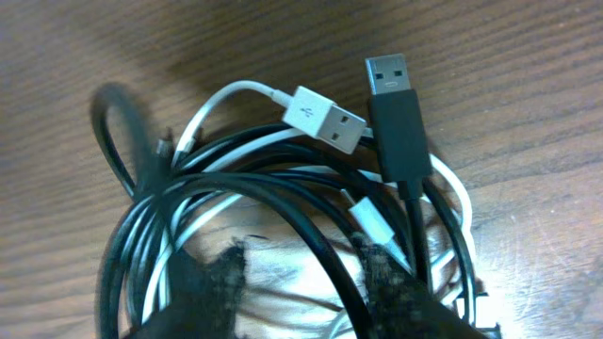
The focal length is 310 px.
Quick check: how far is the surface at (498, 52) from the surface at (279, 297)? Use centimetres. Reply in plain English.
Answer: distance from the surface at (498, 52) to the surface at (279, 297) is roughly 13.3 centimetres
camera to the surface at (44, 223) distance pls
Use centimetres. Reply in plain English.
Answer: The camera sees the surface at (44, 223) at a depth of 15.3 centimetres.
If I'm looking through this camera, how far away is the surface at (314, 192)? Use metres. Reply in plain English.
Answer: The distance from the camera to the surface at (314, 192) is 0.112 metres.
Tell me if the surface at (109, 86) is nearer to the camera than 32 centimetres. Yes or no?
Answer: yes
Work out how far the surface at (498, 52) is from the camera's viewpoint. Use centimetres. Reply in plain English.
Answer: The surface at (498, 52) lies at roughly 11.2 centimetres from the camera.
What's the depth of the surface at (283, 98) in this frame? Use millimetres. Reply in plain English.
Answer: The camera sees the surface at (283, 98) at a depth of 108 millimetres.
